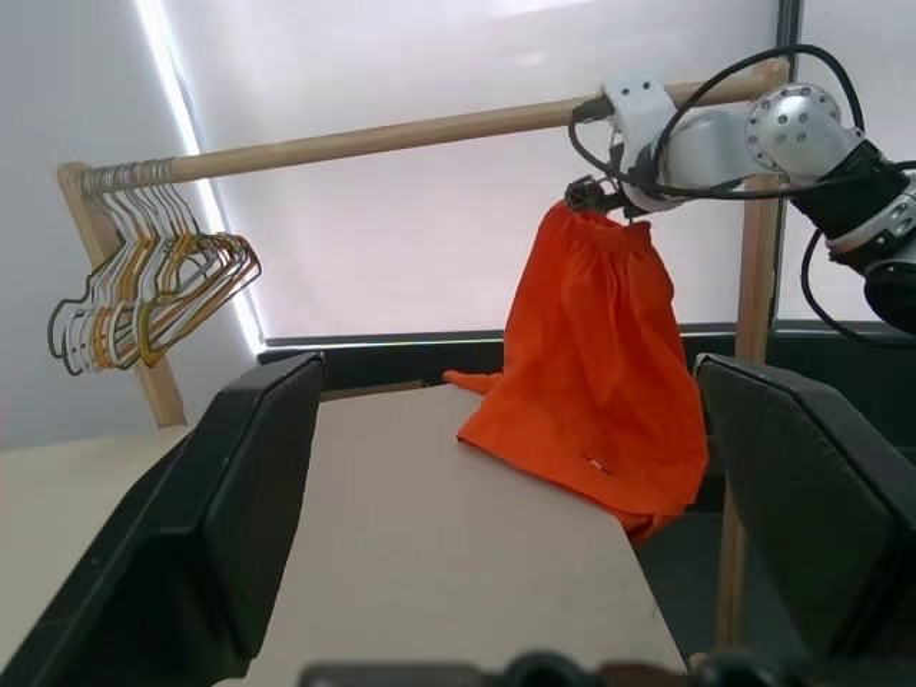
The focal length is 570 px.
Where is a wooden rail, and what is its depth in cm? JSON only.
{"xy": [431, 136], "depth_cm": 63.1}
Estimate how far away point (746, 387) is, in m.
0.090
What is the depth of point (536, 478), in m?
0.552
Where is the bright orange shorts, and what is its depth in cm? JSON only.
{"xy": [594, 372], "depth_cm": 59.9}
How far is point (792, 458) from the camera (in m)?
0.077
